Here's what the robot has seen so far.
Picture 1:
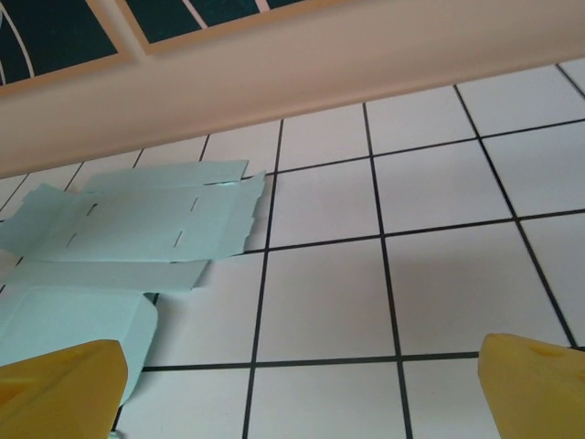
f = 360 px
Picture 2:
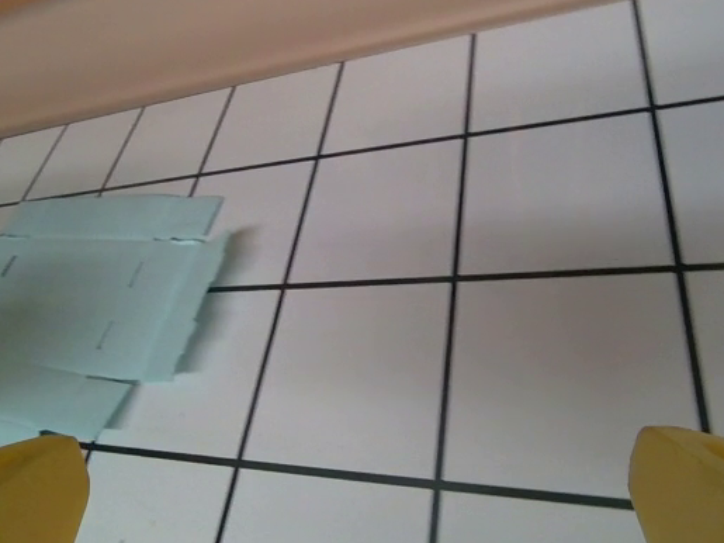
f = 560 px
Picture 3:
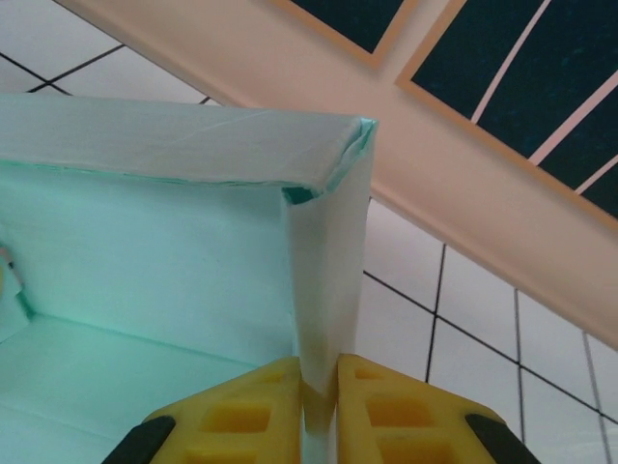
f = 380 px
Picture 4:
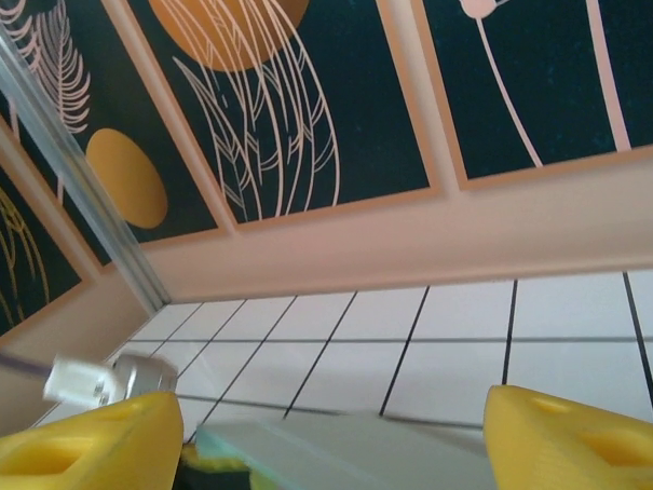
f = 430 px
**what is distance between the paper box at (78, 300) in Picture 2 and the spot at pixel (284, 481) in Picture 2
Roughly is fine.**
About 22 cm

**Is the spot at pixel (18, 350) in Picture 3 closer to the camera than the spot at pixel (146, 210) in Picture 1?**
Yes

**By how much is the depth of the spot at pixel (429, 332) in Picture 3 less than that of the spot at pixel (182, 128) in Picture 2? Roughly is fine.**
11 cm

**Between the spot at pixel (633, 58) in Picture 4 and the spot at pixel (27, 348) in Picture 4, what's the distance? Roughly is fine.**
About 84 cm

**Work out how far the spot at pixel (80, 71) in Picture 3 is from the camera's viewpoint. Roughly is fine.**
About 34 cm

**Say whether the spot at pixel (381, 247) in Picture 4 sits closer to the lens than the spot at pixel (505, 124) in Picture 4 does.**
No

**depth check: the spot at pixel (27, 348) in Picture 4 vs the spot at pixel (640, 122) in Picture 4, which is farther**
The spot at pixel (27, 348) in Picture 4

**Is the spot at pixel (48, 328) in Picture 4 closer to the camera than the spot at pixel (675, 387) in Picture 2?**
No

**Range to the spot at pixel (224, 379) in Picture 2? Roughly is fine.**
About 30 cm

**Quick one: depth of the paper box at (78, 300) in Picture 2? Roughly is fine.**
About 38 cm

